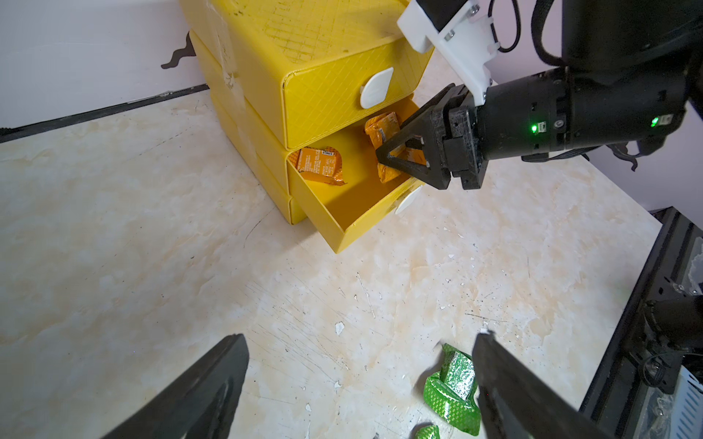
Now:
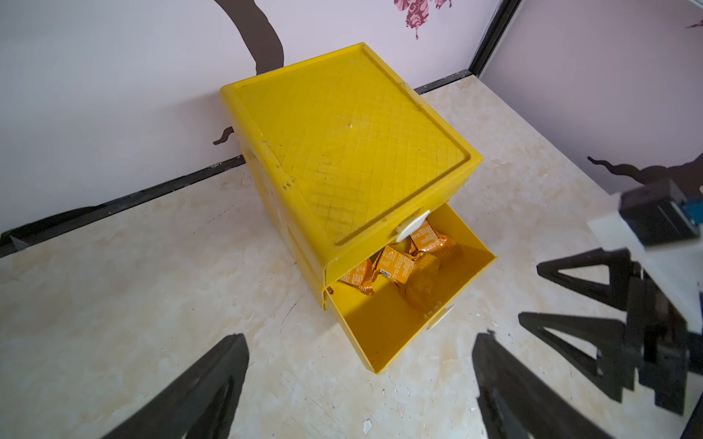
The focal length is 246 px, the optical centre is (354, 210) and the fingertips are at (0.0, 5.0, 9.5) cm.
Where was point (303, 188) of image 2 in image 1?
[257, 22]
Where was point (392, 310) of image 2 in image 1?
[365, 191]
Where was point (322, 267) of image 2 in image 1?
[278, 83]
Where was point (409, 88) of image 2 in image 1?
out of view
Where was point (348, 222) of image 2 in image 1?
[307, 53]
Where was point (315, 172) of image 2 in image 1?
[271, 13]
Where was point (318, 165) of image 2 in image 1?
[274, 9]
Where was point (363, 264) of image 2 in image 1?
[333, 158]
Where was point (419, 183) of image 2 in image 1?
[383, 35]
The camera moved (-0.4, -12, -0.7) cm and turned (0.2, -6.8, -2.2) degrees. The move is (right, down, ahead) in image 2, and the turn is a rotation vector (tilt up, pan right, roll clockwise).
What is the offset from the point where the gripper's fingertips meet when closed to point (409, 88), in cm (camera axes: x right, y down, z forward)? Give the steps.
Same point in image 1: out of view, so can't triangulate
Depth by eye ≈ 27.3 cm
Right of the camera ≈ 6.1 cm
Down from the camera ≈ -12.6 cm
From the fingertips = (right, down, depth) − fingertips = (6.1, -12.6, 27.3) − (0.0, 5.0, 9.5) = (6.1, -17.6, 17.8) cm
Is that point where the fingertips would close? no
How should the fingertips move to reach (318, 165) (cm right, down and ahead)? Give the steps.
Same point in image 1: (274, 9)
Lens distortion: small
With the camera's turn undone = (274, 9) rotated by (-0.2, 6.8, 2.2) degrees = (313, 14)
Shift in y = 14 − 165 = -151 px
Pixels from centre = 14 − 210 = -196 px
Depth = (focal length × move down − pixels from centre × move ahead) ÷ shift = (246 × (-12) − (-196) × (-0.7)) ÷ (-151) = (-2952 − 137.2) ÷ (-151) = -3089.2 ÷ (-151) = 20.5 cm
Right of the camera ≈ -3.0 cm
Down from the camera ≈ -3.5 cm
From the fingertips = (right, down, depth) − fingertips = (-3.0, -3.5, 20.5) − (0.0, 5.0, 9.5) = (-3.0, -8.5, 11.0) cm
Is that point where the fingertips would close? no
